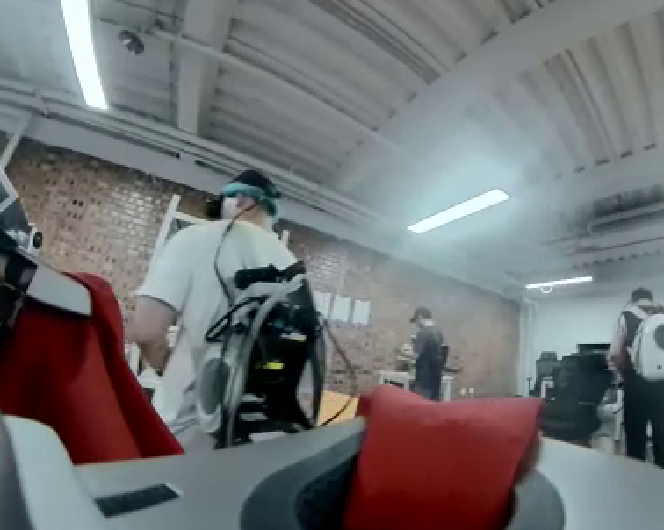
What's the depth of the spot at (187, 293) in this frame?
62.3 cm
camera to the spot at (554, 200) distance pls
201.5 cm
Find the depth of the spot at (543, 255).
314.3 cm
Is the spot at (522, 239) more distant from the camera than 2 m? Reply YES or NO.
YES
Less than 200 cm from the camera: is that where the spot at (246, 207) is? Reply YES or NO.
YES
